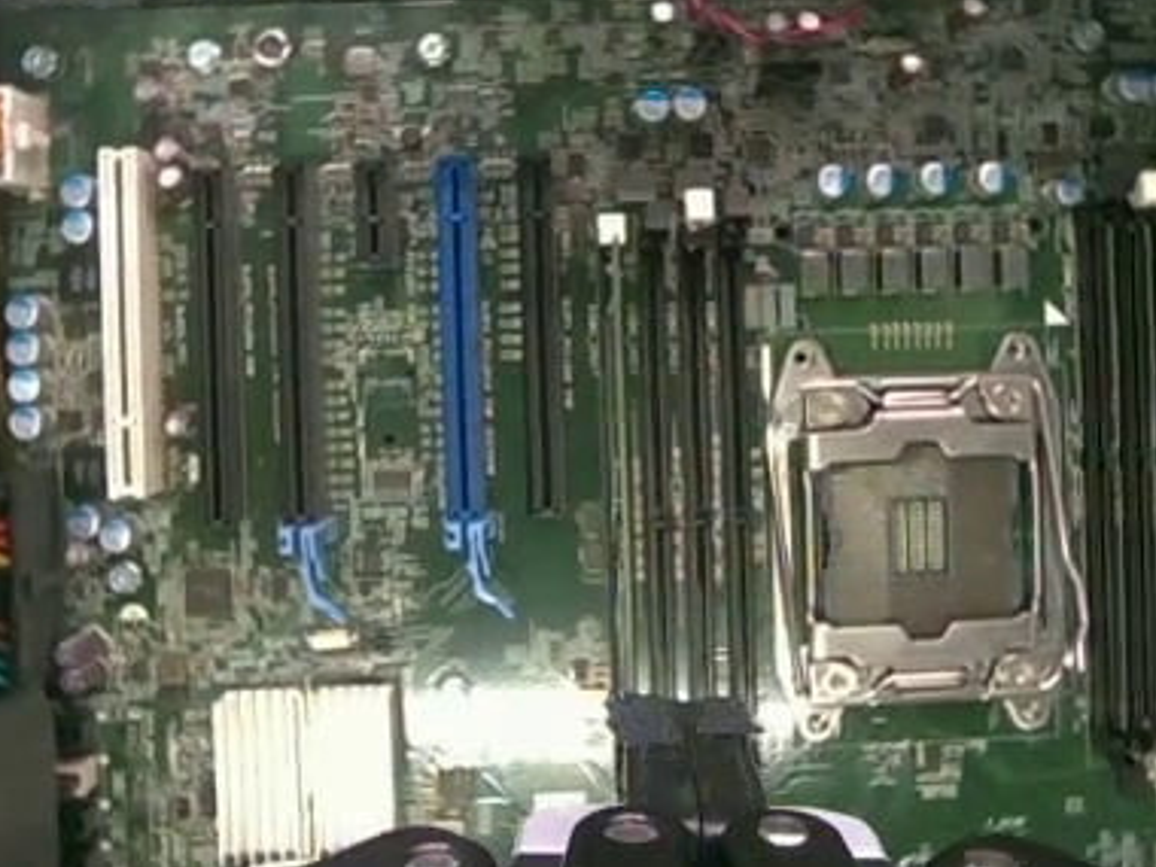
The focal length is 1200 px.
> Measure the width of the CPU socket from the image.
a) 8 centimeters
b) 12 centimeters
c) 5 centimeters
a) 8 centimeters
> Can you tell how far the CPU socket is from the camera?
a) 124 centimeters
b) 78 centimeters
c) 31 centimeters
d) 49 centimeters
c) 31 centimeters
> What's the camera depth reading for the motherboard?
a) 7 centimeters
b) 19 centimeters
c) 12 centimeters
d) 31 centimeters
d) 31 centimeters
